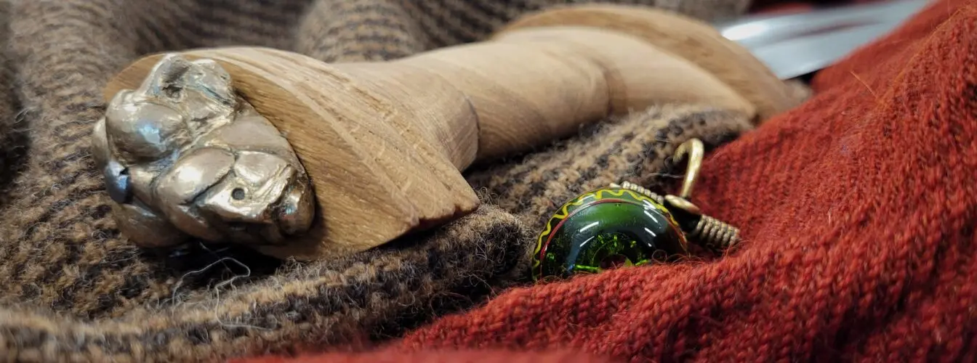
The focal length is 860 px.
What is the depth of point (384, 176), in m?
0.12
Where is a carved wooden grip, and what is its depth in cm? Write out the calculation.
Location: (443, 116)
Edge pixels: (105, 96), (760, 92)
Size in the image = √((760 − 105)² + (96 − 92)²) = 655 px
Real size ≈ 10.5 cm
Distance = focal length × real size ÷ size in the image = 860 × 10.5 ÷ 655 = 13.8 cm
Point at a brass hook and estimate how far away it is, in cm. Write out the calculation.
Location: (693, 163)
Edge pixels: (687, 198), (693, 139)
Size in the image = √((693 − 687)² + (198 − 139)²) = 59 px
Real size ≈ 1.1 cm
Distance = focal length × real size ÷ size in the image = 860 × 1.1 ÷ 59 = 16.0 cm
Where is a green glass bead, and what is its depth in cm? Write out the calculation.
Location: (605, 234)
Edge pixels: (536, 248), (675, 223)
Size in the image = √((675 − 536)² + (248 − 223)²) = 141 px
Real size ≈ 2.2 cm
Distance = focal length × real size ÷ size in the image = 860 × 2.2 ÷ 141 = 13.4 cm
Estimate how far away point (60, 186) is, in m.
0.14
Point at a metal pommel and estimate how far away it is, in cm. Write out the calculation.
Location: (199, 162)
Edge pixels: (105, 111), (311, 224)
Size in the image = √((311 − 105)² + (224 − 111)²) = 235 px
Real size ≈ 3.3 cm
Distance = focal length × real size ÷ size in the image = 860 × 3.3 ÷ 235 = 12.1 cm
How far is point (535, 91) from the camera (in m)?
0.17
